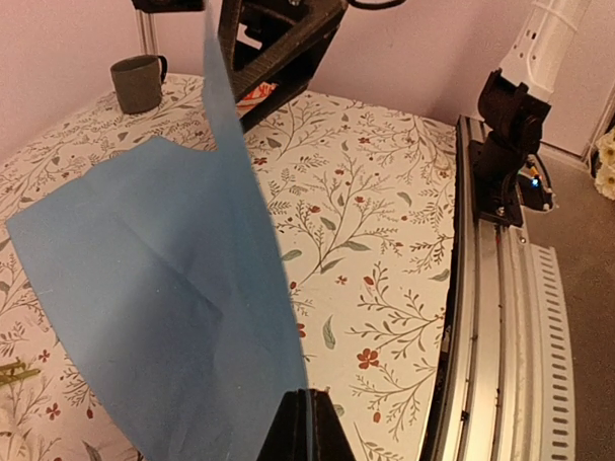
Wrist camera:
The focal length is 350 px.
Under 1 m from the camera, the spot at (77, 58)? Yes.
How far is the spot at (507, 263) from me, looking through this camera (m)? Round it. 0.34 m.
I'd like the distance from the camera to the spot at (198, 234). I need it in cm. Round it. 34 cm.
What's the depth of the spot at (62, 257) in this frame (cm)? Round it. 31 cm.
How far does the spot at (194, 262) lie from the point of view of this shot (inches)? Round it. 12 in.
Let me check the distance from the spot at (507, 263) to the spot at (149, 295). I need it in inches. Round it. 14 in.
